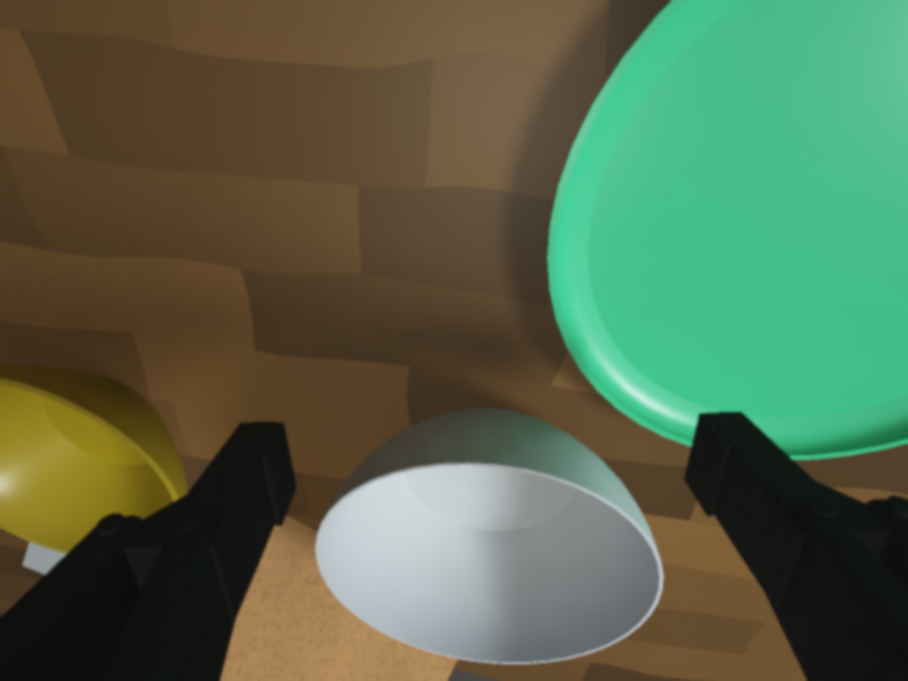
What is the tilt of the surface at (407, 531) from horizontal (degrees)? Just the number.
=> 55
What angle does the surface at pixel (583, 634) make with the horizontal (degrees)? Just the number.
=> 84
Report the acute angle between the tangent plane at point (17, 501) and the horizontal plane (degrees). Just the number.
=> 61
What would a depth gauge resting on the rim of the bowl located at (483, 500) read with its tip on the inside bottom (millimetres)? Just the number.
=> 47
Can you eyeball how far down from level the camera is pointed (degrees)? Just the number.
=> 55
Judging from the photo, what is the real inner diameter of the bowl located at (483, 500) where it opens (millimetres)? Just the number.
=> 116
